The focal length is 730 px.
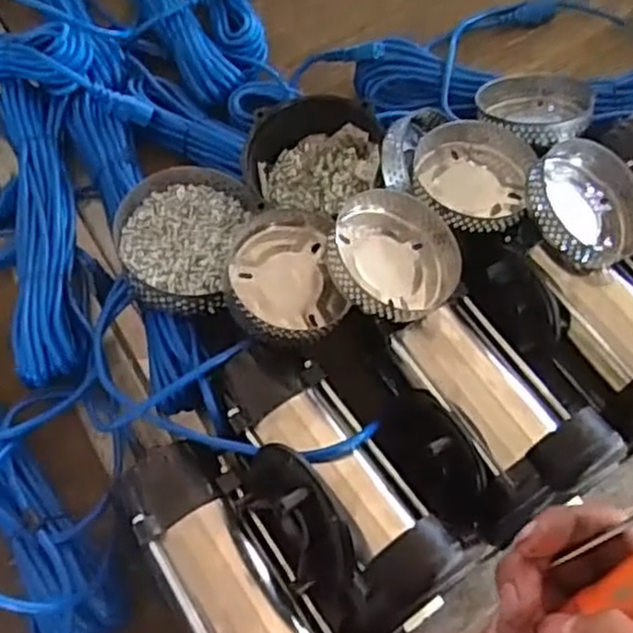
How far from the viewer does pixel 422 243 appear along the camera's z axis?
2.044 ft

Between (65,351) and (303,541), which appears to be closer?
(303,541)

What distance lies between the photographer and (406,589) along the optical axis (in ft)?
1.53

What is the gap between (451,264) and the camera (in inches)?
24.19

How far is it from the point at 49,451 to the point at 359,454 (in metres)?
0.28

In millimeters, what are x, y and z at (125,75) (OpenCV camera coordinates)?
(-204, -258, 766)

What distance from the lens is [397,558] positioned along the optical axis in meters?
0.47

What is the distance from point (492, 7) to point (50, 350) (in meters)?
0.62

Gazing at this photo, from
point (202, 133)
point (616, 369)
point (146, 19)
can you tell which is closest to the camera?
point (616, 369)

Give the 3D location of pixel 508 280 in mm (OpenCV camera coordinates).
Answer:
(163, -31, 628)

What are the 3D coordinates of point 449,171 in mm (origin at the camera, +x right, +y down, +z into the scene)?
(121, -133, 668)

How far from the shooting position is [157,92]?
76.0 cm

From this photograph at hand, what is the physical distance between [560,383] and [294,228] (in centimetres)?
27.8

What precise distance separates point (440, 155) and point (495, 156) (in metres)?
0.05

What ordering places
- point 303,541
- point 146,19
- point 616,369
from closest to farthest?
1. point 303,541
2. point 616,369
3. point 146,19

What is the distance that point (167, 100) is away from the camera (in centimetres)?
75.4

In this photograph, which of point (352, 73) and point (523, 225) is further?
point (352, 73)

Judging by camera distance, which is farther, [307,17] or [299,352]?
[307,17]

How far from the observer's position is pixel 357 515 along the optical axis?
54.2cm

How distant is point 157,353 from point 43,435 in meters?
0.13

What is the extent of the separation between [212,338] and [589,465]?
31.2 centimetres

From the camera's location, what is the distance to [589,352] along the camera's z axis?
2.018ft

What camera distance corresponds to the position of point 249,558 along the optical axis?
0.54 metres
